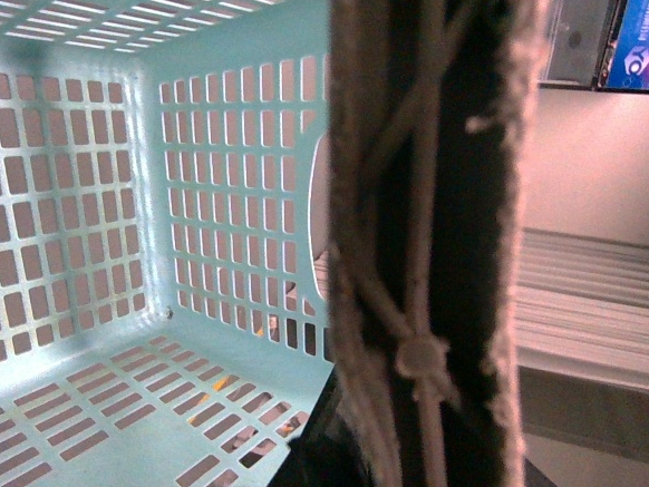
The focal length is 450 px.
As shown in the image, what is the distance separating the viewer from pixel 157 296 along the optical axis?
0.360 metres

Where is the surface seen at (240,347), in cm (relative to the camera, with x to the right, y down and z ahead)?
(-6.2, 7.6, 32.7)

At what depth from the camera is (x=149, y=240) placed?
345 mm

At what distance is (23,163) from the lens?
26.8 cm

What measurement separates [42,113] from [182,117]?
0.267ft

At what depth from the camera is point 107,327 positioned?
0.334m

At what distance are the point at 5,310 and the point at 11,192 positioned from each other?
0.073 m

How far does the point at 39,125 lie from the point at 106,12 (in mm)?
92

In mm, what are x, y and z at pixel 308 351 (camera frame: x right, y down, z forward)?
(-11, 72, 296)

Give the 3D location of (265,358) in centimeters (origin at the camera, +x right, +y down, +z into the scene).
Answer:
(-4.1, 8.1, 31.5)

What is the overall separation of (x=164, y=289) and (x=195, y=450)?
0.470ft

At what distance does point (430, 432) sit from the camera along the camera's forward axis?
57 mm

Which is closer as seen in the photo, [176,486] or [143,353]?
[176,486]

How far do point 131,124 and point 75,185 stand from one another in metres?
0.058

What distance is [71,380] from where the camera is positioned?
0.985 feet

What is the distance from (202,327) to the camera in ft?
1.137

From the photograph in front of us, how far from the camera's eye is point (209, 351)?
330 millimetres

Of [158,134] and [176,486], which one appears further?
[158,134]

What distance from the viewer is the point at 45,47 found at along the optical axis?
0.860ft

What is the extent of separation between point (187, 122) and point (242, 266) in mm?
105
